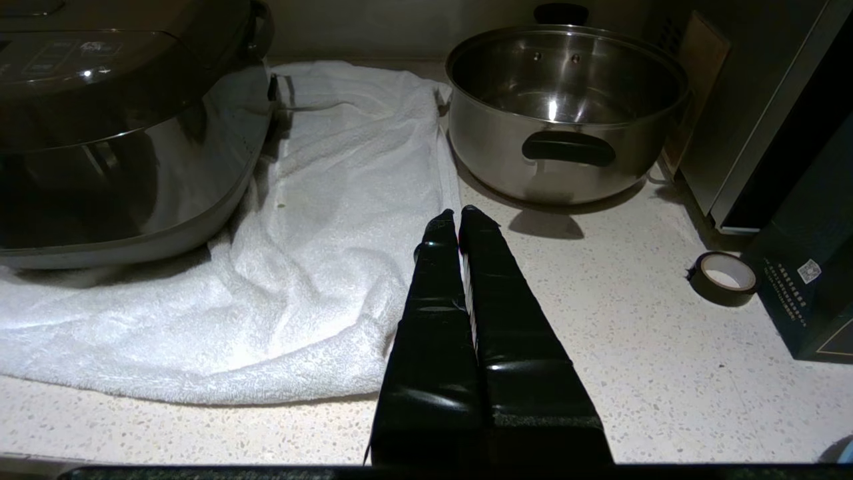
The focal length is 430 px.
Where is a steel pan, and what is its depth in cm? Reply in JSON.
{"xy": [566, 106], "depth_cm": 56.2}
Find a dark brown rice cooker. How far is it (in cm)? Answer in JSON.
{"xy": [120, 121], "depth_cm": 29.1}
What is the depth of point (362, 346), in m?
0.308
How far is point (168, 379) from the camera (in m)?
0.323
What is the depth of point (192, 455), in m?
0.299
